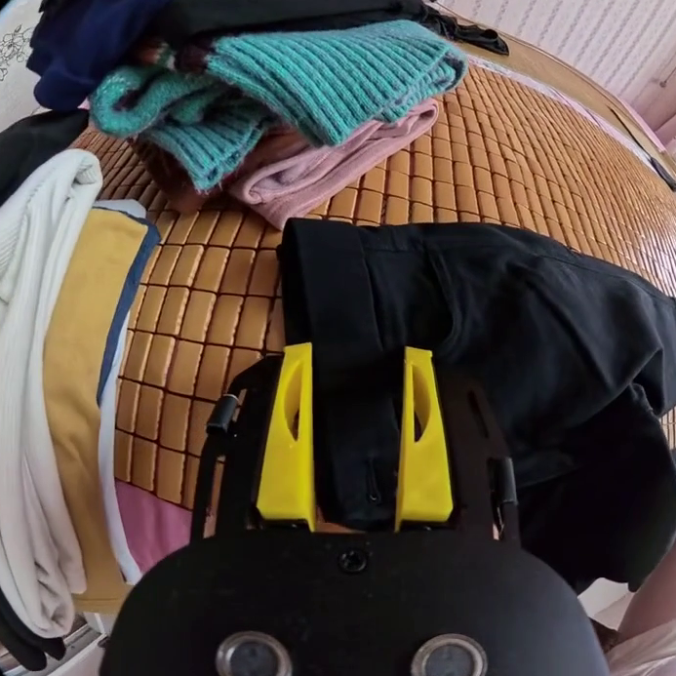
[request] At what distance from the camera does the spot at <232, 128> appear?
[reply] 14.4 centimeters
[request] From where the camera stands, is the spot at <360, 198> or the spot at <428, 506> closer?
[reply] the spot at <428, 506>
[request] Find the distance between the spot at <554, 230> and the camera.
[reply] 25.1 centimeters
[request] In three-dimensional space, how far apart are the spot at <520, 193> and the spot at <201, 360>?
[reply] 38.5 centimeters
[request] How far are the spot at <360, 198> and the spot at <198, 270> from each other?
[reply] 16.1 centimeters
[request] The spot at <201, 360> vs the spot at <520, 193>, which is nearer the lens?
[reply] the spot at <201, 360>
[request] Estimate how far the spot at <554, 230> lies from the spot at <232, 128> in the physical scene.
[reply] 34.6 centimeters
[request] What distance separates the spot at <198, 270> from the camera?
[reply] 21.8 centimeters
